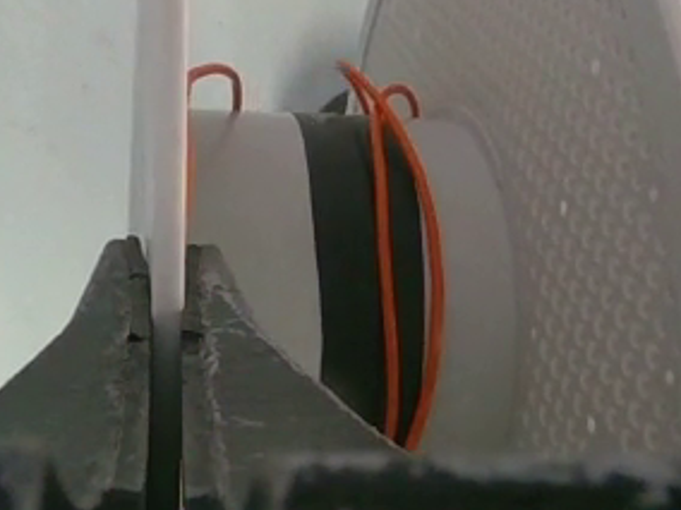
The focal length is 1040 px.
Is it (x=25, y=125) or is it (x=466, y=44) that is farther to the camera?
(x=25, y=125)

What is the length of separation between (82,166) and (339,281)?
0.936ft

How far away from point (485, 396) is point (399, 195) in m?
0.037

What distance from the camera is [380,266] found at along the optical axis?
0.181 meters

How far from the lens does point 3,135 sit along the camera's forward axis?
1.329 feet

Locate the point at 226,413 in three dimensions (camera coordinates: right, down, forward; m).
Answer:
(-0.010, 0.013, 0.088)

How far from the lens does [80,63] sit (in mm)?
448

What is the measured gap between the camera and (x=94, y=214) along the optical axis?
0.437 metres

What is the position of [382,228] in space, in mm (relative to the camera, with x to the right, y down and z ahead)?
(6, -5, 181)

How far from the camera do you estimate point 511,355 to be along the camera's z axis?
0.593 feet

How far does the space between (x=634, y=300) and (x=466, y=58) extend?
69 mm

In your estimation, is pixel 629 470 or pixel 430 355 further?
pixel 430 355

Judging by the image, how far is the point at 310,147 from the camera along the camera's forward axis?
186 millimetres

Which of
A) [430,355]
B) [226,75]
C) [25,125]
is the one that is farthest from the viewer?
[226,75]

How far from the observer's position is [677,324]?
0.138 m

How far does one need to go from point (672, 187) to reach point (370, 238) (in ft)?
0.188

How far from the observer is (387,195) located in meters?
0.183

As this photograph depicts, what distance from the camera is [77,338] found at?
105 mm

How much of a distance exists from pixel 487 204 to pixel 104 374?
103 mm

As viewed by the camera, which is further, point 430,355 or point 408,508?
point 430,355

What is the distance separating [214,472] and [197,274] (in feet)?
0.190

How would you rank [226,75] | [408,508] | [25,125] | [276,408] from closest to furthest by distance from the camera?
[408,508] < [276,408] < [25,125] < [226,75]

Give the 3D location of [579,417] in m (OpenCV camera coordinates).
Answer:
(0.034, 0.023, 0.161)
